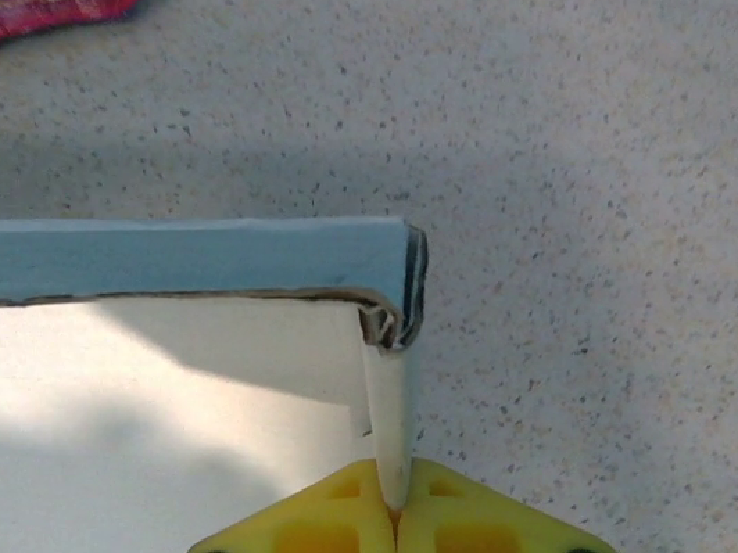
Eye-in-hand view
The z-distance from the camera to the surface at column 565, row 348 is 22.3 cm.
The surface at column 537, row 75 lies at a distance from the surface at column 533, row 329 of about 13.3 cm.
A straight line from the surface at column 715, row 379 to the surface at column 665, row 9 would be 20.4 cm long.
The camera sees the surface at column 537, row 75 at a depth of 27.3 cm.
From the lens, the surface at column 133, row 168 is about 24.6 cm away.
Between the surface at column 565, row 348 and the surface at column 618, row 29, the distance is 18.1 cm.
The distance from the camera to the surface at column 715, row 379 is 22.0 cm.
